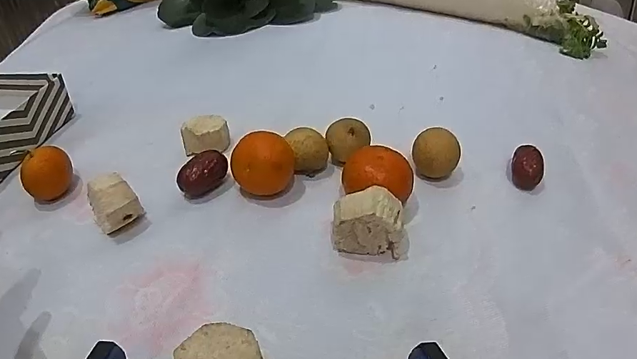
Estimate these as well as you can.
### Poking the orange @ (x=261, y=157) so it drifts toward the round tan fruit @ (x=435, y=151): right or left side, as the camera sees it? Answer in JSON.
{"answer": "left"}

### Suppose a hand passes sideways just in front of the lens, blocking the round tan fruit @ (x=435, y=151) earlier than the orange @ (x=261, y=157). From which side, left or right, did it enter? Answer in JSON.
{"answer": "right"}

